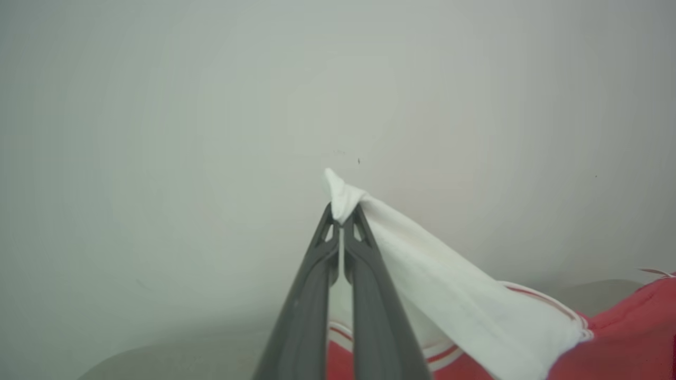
What's the spatial distance between the spot at pixel 372,41 and the spot at pixel 272,46, in m? Number only.
0.16
How much further from the lens than the spot at pixel 372,41 is the spot at pixel 401,163, in m? Number only.
0.07
distance camera the spot at pixel 272,46
In m, please. Number only.
0.38
How far into the scene is the spot at pixel 128,191, counting from the camera, in m? Number only.
0.40
Give me the direct distance from the spot at pixel 274,111 to the spot at pixel 401,163. In m, please. Number only.
0.24
Tell me if the spot at pixel 274,111 is nearer to the camera than 0.2m.
nope
Guess how far the spot at pixel 412,44 is from the lens. In m, please. Number only.
0.41
